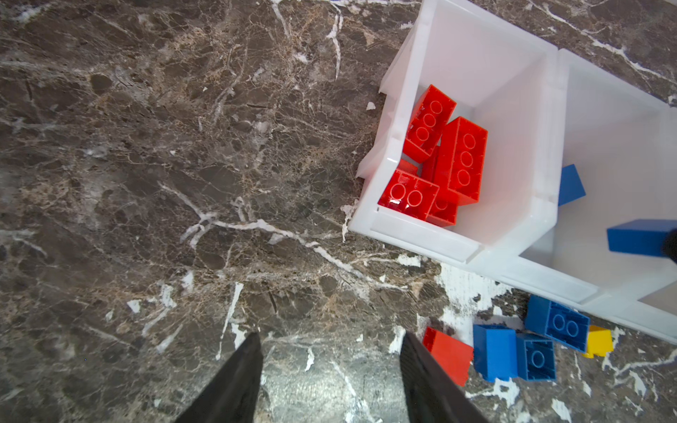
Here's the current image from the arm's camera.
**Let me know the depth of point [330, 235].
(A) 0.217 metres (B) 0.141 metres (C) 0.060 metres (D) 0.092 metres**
(A) 0.217 metres

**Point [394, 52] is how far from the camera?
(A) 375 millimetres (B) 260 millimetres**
(B) 260 millimetres

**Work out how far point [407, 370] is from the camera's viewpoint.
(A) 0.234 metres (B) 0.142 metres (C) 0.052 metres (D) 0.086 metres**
(D) 0.086 metres

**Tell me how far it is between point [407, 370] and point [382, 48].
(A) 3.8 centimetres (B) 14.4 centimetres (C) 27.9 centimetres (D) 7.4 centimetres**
(C) 27.9 centimetres

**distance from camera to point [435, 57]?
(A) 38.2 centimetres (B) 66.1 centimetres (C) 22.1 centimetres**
(C) 22.1 centimetres

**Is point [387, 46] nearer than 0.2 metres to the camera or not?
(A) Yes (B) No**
(B) No

